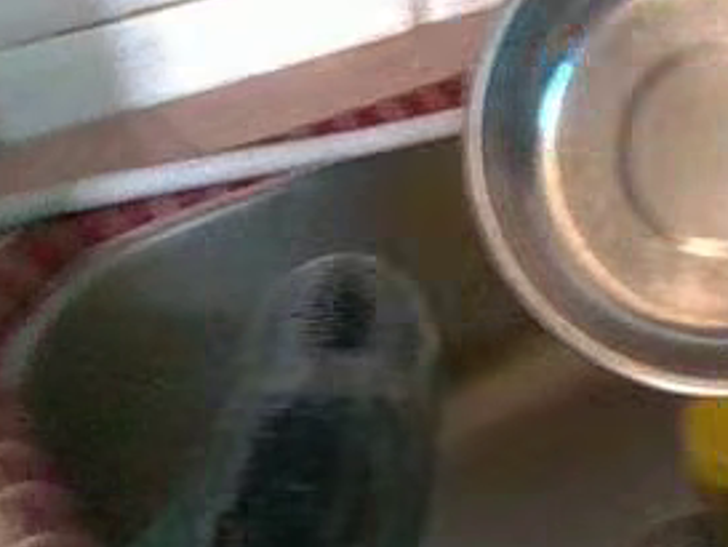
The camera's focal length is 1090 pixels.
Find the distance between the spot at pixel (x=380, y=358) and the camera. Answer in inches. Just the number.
3

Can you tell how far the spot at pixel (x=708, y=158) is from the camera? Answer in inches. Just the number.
14

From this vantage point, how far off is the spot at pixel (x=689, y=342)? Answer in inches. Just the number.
12

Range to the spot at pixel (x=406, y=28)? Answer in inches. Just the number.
20

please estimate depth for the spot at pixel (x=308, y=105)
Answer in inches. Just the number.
18

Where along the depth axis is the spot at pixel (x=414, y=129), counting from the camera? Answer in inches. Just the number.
17

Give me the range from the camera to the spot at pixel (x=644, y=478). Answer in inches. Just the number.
18

